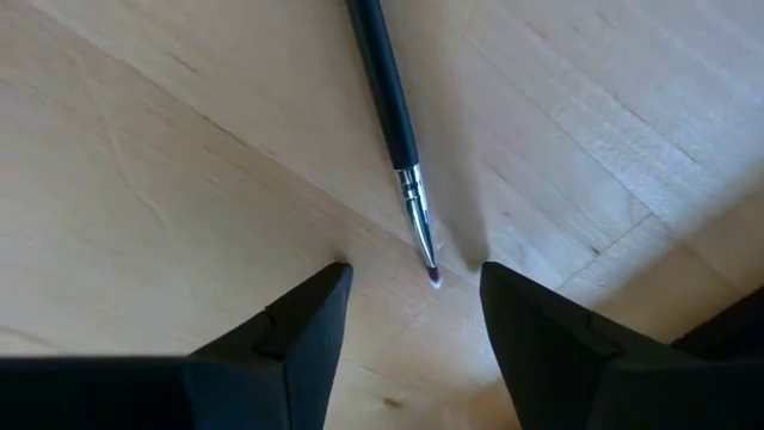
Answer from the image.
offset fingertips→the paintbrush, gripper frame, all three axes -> left by 7 mm, then up by 44 mm, then back by 10 mm
